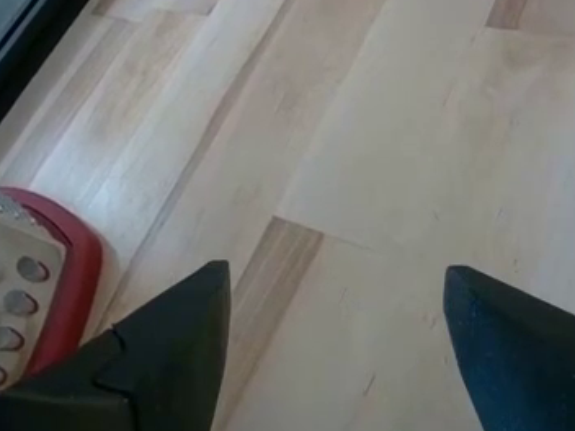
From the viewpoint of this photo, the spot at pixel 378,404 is 0.15 m away.
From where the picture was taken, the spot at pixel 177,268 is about 0.20 m away.
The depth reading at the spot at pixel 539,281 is 0.15 m.
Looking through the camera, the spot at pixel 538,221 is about 0.16 m away.
